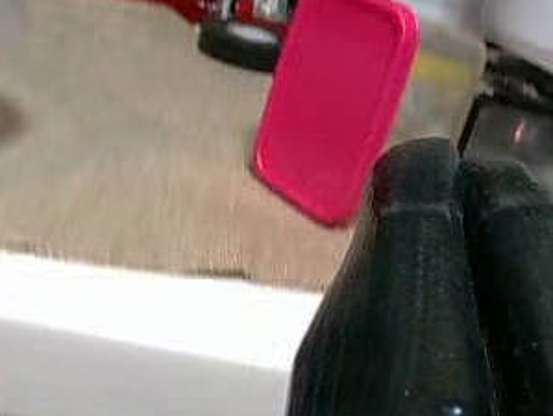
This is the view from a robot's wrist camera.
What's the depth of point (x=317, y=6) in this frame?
About 12.0in.
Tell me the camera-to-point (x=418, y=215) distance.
About 2.8in.
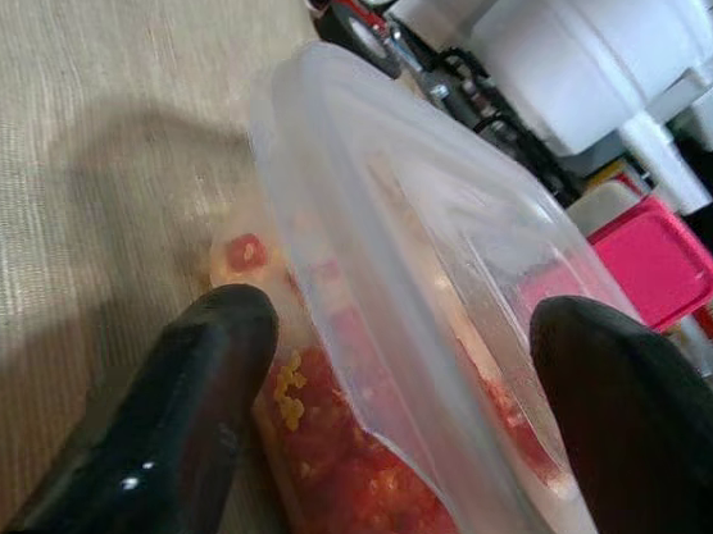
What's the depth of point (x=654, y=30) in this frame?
About 18.3in.
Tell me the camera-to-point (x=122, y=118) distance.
About 5.8in.
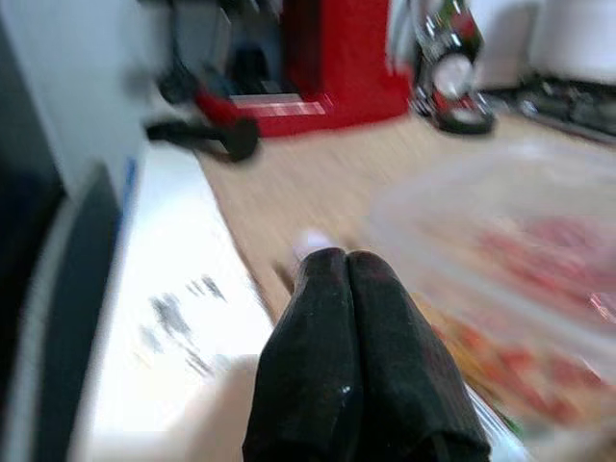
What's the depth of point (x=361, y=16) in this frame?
About 16.0in.
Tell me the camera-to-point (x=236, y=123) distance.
About 14.3in.
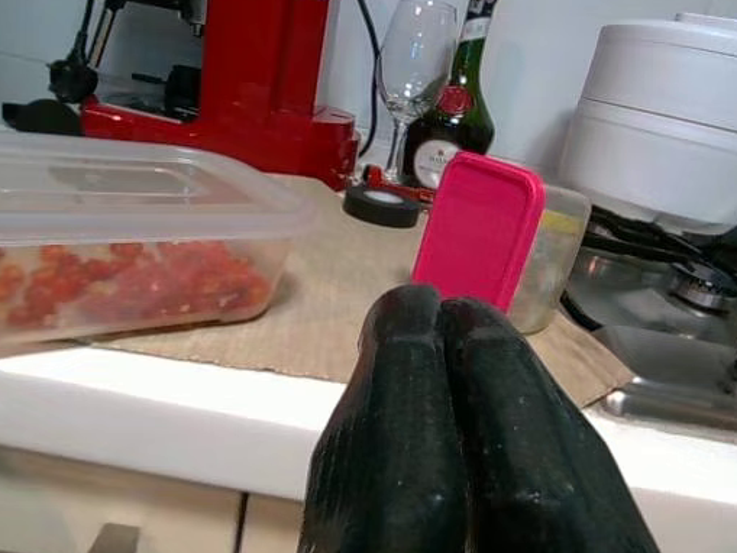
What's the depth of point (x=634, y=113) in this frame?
About 20.6in.
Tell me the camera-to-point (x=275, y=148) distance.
About 21.5in.
